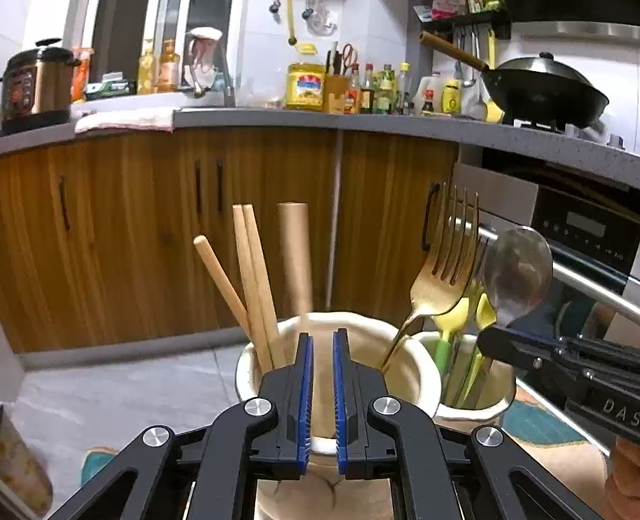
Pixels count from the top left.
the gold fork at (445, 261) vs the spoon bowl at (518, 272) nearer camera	The gold fork
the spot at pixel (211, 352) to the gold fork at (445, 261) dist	109 cm
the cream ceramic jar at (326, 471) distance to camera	10 cm
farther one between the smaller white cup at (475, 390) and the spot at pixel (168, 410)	The spot at pixel (168, 410)
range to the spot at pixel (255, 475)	7 cm
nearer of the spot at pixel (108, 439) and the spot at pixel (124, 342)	The spot at pixel (108, 439)
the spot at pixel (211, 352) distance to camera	110 cm
